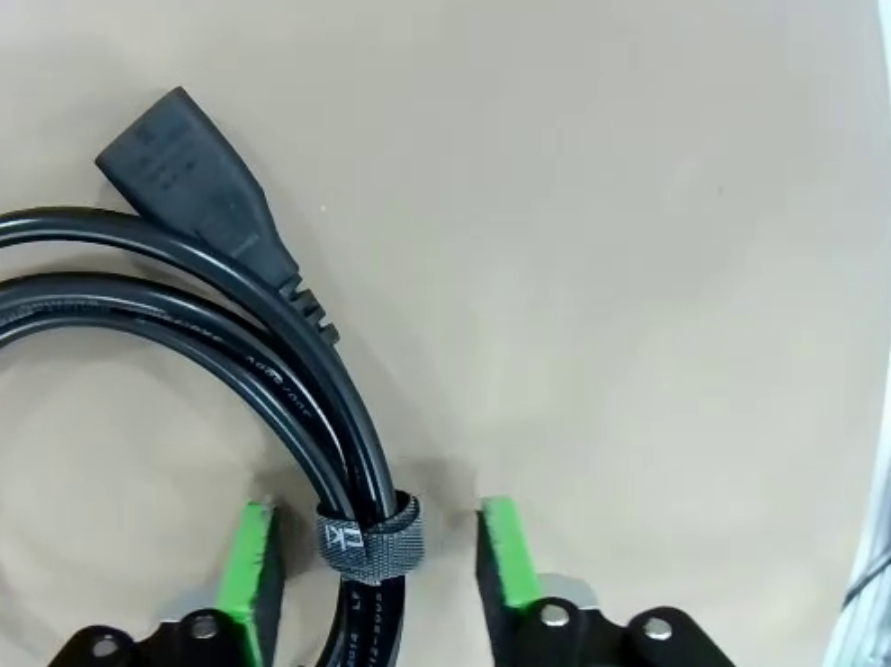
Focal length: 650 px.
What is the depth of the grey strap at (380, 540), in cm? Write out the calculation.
True size ~ 2.2 cm
Endpoints: (323, 557), (423, 528)
Apparent size = sqrt((423 - 323)**2 + (557 - 528)**2) = 104 px
Distance from the camera = focal length * true size / apparent size = 650 * 2.2 / 104 = 13.8 cm
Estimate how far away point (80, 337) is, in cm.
13.6
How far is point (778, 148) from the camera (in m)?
0.15
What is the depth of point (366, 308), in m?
0.14
